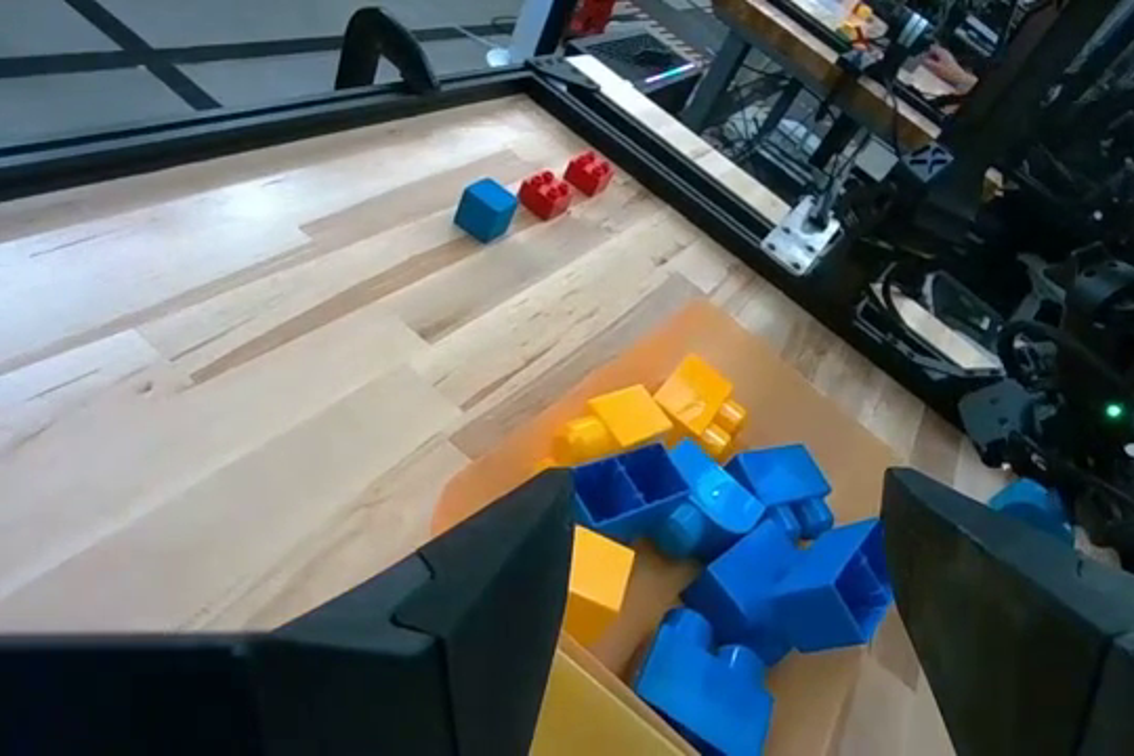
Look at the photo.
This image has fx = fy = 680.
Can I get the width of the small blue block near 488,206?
3.5 cm

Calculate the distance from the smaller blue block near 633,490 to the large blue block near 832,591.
10.1 cm

